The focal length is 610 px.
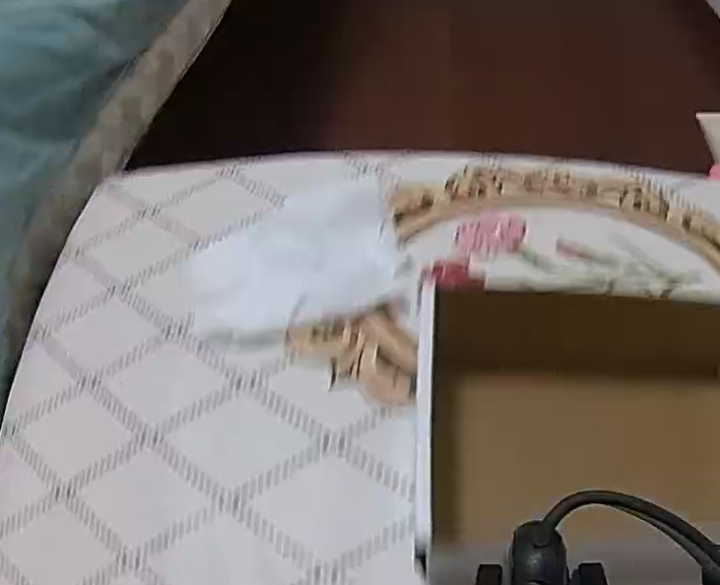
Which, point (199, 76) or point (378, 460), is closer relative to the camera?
point (378, 460)

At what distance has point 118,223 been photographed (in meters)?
0.418

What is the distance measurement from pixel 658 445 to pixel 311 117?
1.046 m

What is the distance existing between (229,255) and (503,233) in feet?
0.566

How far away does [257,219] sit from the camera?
1.317 feet

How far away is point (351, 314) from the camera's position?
34.3 cm

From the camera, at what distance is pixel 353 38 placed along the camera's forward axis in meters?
1.385

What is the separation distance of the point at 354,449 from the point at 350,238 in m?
0.133

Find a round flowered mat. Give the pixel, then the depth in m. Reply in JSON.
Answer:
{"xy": [630, 228], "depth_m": 0.376}

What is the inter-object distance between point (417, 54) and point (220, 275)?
1110 mm

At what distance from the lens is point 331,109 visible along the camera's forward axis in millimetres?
1204

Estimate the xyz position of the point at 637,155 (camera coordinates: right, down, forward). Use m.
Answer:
(0.525, -0.292, 1.090)

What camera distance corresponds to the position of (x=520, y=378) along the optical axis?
1.017 feet

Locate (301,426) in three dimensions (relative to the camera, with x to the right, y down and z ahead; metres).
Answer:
(-0.031, 0.068, 0.309)

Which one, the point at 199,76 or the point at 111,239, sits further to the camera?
the point at 199,76

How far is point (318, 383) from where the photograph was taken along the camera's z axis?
323mm

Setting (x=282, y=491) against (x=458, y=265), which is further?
(x=458, y=265)

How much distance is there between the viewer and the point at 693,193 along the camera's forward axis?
396 millimetres
